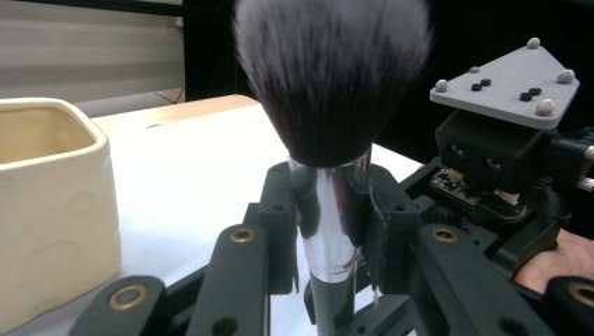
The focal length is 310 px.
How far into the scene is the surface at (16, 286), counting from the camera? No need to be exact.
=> ~6in
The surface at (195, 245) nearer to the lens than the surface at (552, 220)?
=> no
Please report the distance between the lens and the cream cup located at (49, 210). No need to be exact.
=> ~6in
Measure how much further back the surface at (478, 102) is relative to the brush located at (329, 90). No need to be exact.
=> ~3in
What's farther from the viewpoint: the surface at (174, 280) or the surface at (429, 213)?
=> the surface at (174, 280)
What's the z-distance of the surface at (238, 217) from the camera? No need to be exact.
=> ~12in
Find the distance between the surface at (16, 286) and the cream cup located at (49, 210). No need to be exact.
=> ~2in
